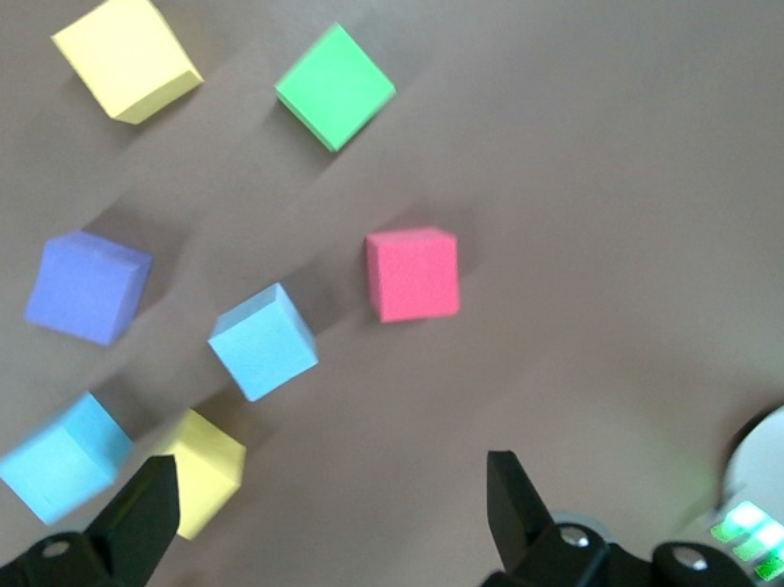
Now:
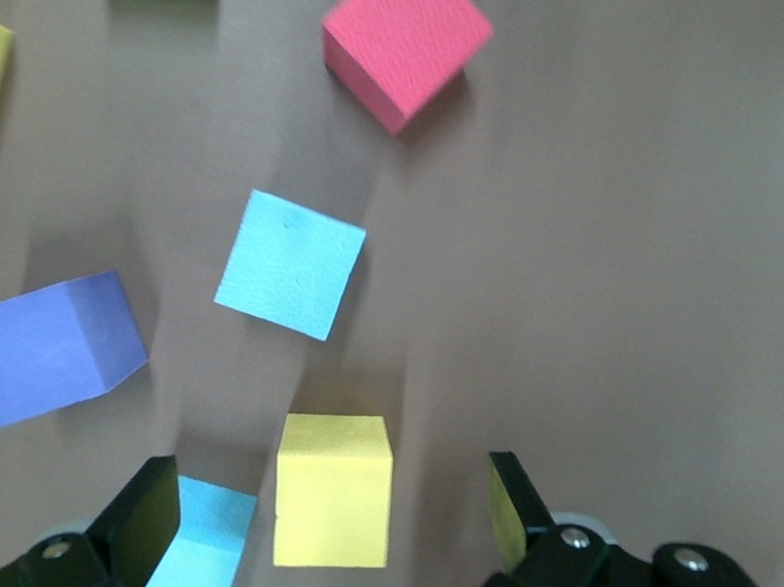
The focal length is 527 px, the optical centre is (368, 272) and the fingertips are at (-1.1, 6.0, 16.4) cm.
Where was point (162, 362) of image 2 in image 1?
[138, 329]
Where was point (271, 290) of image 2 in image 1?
[244, 358]
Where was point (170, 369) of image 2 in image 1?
[140, 336]
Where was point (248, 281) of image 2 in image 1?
[235, 344]
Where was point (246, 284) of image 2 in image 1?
[232, 344]
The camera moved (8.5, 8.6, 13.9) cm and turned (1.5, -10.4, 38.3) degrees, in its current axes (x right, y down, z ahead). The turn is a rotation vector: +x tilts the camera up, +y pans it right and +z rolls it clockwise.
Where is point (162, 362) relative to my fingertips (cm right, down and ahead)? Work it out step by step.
Match in image 1: (138, 329)
Lens distortion: small
Corrected for the turn = (138, 329) rotated by (-1.5, 10.4, -38.3) degrees = (321, 434)
Disparity in x = 321 - 162 = 159 px
Pixels from centre = 321 - 368 = -47 px
Depth = (focal length * move right - pixels from centre * move ahead) / disparity = (527 * 8.5 - (-47) * 13.9) / 159 = (4479.5 - (-653.3)) / 159 = 5132.8 / 159 = 32.3 cm
Right of the camera = (x - centre x) * depth / focal length = (162 - 368) * 32.3 / 527 = -12.6 cm
Down from the camera = (y - centre y) * depth / focal length = (362 - 272) * 32.3 / 527 = 5.5 cm
From the fingertips = (right, down, depth) - fingertips = (-12.6, 5.5, 32.3) - (-1.1, 6.0, 16.4) = (-11.5, -0.5, 15.9) cm
Between the fingers? no
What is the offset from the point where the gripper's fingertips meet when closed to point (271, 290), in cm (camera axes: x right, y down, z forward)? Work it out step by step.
Match in image 1: (244, 358)
Lens distortion: small
Corrected for the turn = (244, 358) rotated by (-1.5, 10.4, -38.3) degrees = (418, 397)
Disparity in x = 418 - 271 = 147 px
Pixels from centre = 418 - 368 = 50 px
Depth = (focal length * move right - pixels from centre * move ahead) / disparity = (527 * 8.5 - 50 * 13.9) / 147 = (4479.5 - 695) / 147 = 3784.5 / 147 = 25.7 cm
Right of the camera = (x - centre x) * depth / focal length = (271 - 368) * 25.7 / 527 = -4.7 cm
Down from the camera = (y - centre y) * depth / focal length = (290 - 272) * 25.7 / 527 = 0.9 cm
From the fingertips = (right, down, depth) - fingertips = (-4.7, 0.9, 25.7) - (-1.1, 6.0, 16.4) = (-3.6, -5.1, 9.3) cm
Between the fingers? no
